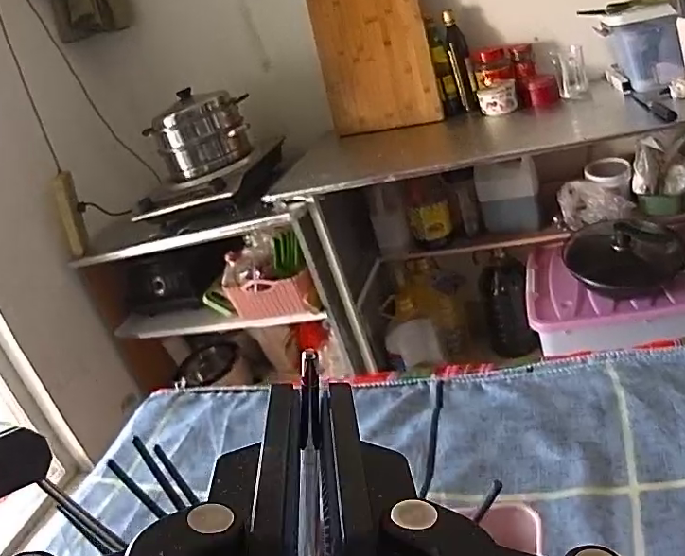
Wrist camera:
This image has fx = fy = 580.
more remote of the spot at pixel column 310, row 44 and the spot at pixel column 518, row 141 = spot at pixel column 310, row 44
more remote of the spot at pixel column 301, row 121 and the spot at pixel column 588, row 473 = spot at pixel column 301, row 121
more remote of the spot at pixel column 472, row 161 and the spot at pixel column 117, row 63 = spot at pixel column 117, row 63
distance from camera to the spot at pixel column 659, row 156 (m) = 1.29
